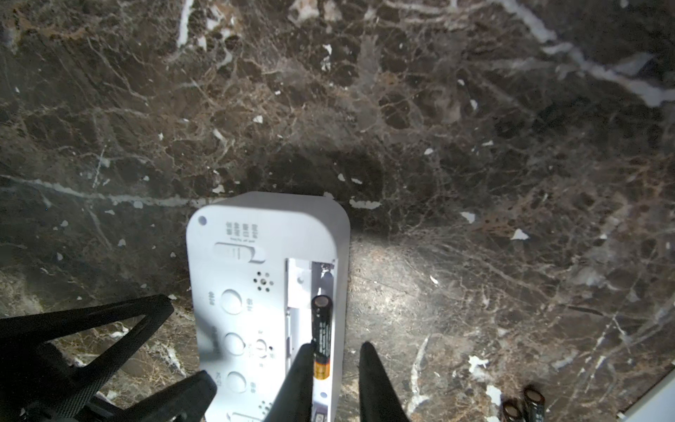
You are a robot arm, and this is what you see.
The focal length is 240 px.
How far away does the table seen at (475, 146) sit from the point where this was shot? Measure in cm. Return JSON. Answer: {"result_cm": 12}
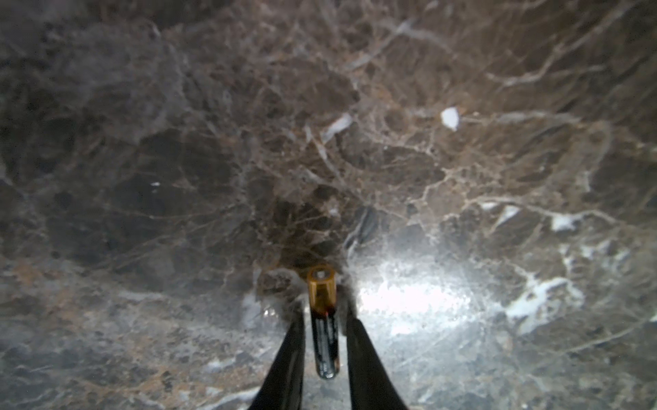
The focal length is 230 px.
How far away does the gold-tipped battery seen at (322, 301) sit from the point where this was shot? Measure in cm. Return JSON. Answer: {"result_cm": 8}
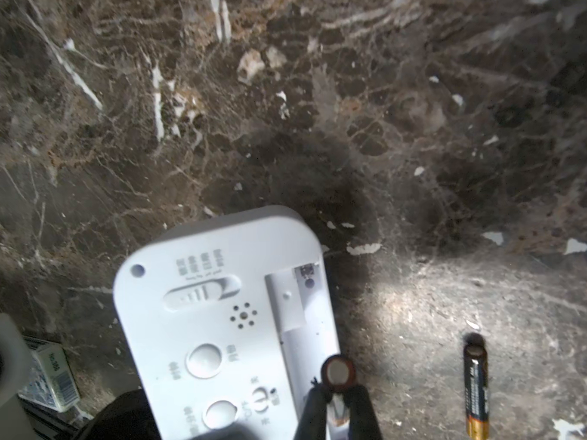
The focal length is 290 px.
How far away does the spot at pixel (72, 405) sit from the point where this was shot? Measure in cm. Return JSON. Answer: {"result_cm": 35}
